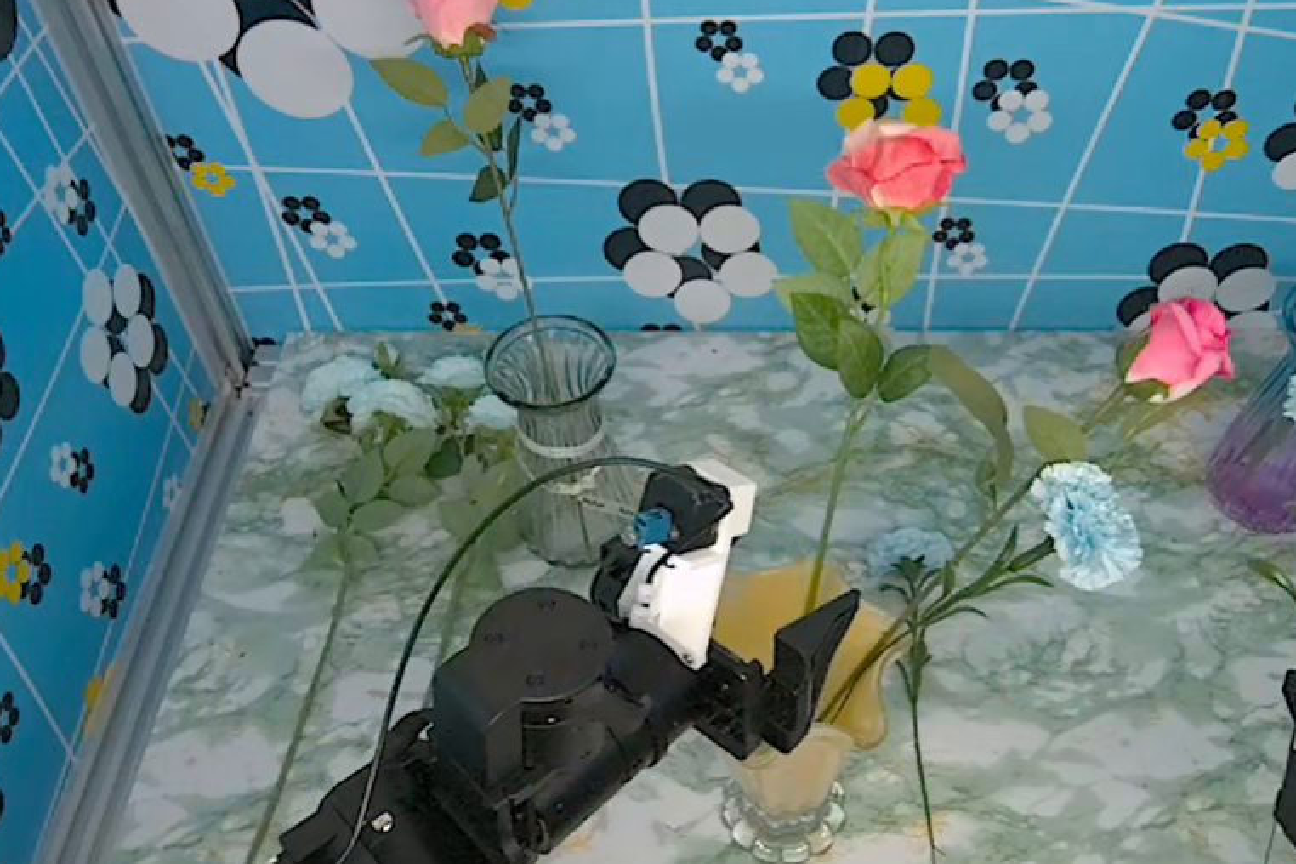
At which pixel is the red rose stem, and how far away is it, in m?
(885, 174), 0.737 m
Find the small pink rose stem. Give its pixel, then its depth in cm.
(1179, 351), 63.0 cm
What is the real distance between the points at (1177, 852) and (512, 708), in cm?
62.4
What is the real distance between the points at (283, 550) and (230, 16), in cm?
43.8
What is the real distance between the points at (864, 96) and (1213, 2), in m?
0.284
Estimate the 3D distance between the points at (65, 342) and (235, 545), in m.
0.215
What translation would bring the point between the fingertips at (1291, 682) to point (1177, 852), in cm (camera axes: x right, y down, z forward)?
1.8, 16.6, 23.6
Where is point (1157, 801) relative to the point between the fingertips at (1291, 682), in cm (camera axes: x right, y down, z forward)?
1.0, 13.4, 25.6
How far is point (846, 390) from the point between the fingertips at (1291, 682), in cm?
30.1
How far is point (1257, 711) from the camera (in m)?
0.982
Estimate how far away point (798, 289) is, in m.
0.787
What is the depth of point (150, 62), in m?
1.023
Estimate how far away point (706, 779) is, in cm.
94.6
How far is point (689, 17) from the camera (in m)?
1.008
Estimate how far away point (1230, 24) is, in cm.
100.4
